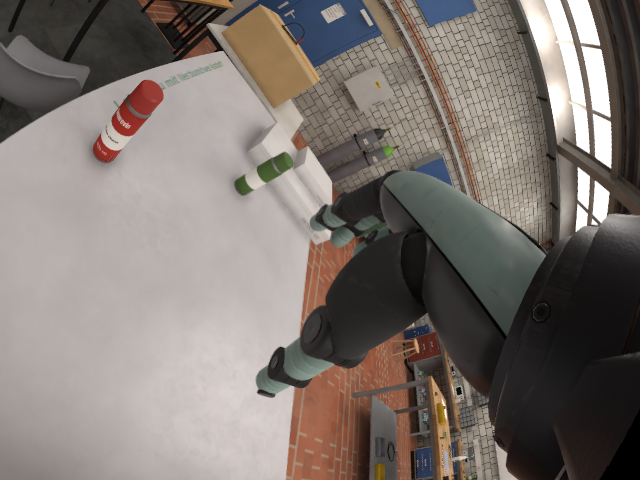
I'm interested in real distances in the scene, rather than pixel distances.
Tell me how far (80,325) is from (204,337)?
297 millimetres

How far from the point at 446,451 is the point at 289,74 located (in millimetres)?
3566

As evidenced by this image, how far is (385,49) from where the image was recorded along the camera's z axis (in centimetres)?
349.4

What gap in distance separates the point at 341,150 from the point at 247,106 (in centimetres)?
334.4

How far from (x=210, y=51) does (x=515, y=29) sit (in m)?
4.796

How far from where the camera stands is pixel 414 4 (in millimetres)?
2948

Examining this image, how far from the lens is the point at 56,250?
1.072 ft

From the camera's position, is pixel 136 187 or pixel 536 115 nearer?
pixel 136 187

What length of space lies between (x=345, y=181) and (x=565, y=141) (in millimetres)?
4643

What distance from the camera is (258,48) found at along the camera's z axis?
1.327 meters

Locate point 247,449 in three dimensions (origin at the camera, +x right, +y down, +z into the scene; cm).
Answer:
(-17.8, 51.4, 52.1)

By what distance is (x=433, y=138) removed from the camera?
4.312 m

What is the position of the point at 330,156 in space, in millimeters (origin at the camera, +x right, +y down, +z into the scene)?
(176, -1402, 4468)

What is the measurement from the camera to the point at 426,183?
9.2cm

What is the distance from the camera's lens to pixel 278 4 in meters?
3.125

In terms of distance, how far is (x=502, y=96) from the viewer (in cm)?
360.9

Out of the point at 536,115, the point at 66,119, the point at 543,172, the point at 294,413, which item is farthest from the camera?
the point at 543,172

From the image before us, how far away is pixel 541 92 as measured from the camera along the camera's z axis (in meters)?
3.256

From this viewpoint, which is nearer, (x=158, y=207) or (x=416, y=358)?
(x=158, y=207)

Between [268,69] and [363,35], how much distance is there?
305.2 cm

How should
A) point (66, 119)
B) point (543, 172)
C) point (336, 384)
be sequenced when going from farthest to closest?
1. point (543, 172)
2. point (336, 384)
3. point (66, 119)

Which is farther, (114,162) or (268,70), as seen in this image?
(268,70)

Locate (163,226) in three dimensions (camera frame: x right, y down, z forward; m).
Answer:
(-0.375, -0.032, 0.586)
